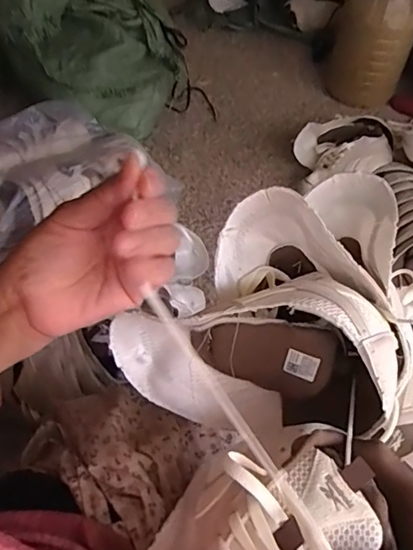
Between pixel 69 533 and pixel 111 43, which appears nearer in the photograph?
pixel 69 533

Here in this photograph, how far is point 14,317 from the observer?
11.36 inches

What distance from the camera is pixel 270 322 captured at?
1.209 ft

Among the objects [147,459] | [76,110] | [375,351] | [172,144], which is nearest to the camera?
[375,351]

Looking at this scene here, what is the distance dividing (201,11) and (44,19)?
2.192ft

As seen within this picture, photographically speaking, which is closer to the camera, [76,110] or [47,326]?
[47,326]

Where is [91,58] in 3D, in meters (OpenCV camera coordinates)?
(-0.247, -0.467, 1.018)

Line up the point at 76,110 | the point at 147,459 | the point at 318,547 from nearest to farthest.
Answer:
the point at 318,547, the point at 147,459, the point at 76,110

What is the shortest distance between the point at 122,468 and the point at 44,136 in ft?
2.508

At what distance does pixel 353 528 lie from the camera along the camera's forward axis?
0.300m

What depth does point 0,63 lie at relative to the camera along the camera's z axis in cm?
115.0

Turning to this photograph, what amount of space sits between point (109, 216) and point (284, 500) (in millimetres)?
206

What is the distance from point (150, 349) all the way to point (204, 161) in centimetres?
83.9

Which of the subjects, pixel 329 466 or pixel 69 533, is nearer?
pixel 329 466

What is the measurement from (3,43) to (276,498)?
1.044m

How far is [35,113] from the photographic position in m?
0.962

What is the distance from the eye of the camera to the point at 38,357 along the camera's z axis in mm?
728

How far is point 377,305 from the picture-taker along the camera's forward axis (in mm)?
354

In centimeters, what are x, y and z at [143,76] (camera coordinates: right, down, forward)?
(-14.2, -45.0, 106.9)

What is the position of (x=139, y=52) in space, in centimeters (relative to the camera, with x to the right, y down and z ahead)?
(-15.4, -51.3, 108.4)

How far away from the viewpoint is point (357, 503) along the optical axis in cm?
30.6

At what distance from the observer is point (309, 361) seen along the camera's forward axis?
1.252 ft

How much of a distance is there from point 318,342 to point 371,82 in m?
1.102
